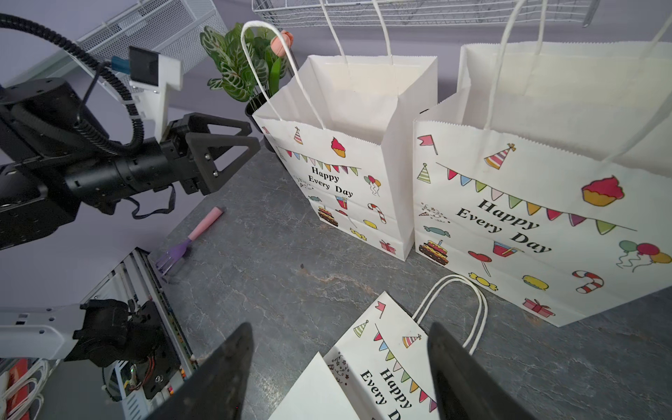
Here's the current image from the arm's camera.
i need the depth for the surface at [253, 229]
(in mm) 588
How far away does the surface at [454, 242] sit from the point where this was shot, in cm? 31.6
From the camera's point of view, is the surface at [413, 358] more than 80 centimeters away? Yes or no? No.
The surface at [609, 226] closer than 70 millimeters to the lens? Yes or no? No.
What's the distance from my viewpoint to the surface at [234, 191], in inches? 27.2
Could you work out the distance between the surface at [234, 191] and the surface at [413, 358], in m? 0.593
